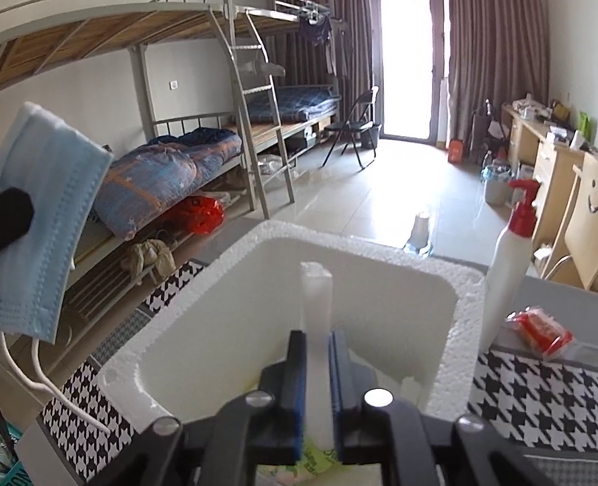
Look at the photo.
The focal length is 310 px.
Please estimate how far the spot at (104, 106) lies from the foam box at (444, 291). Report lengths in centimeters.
Estimated: 255 cm.
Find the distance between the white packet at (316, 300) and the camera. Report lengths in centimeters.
That's 12 cm.
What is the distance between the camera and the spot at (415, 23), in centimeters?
I'd say 268 cm.
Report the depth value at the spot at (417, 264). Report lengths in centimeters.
About 18 cm.
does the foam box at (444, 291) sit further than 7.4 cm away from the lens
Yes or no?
yes
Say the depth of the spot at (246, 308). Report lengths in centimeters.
It's roughly 22 cm from the lens.
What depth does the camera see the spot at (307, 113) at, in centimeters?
Estimated at 286 cm.
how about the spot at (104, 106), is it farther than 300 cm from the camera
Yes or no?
no
